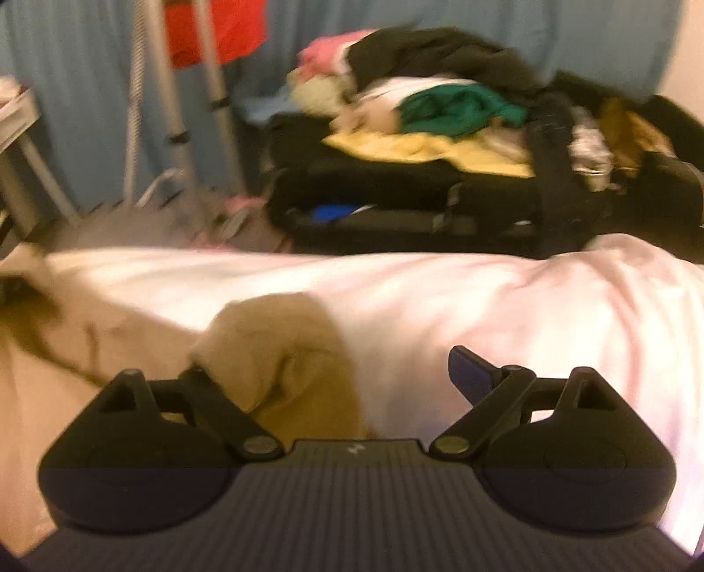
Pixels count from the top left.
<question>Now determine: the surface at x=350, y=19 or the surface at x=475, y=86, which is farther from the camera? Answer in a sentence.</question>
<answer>In terms of distance to the camera, between the surface at x=350, y=19 and the surface at x=475, y=86 the larger belongs to the surface at x=350, y=19.</answer>
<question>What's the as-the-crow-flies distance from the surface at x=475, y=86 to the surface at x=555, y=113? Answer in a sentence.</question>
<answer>The real-world distance between the surface at x=475, y=86 and the surface at x=555, y=113 is approximately 9.7 in.</answer>
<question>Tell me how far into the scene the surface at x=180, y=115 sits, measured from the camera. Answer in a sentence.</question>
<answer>The surface at x=180, y=115 sits 22.2 in from the camera.</answer>
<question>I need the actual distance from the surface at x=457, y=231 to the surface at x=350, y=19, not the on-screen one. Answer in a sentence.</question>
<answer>The Euclidean distance from the surface at x=457, y=231 to the surface at x=350, y=19 measures 30.6 in.</answer>
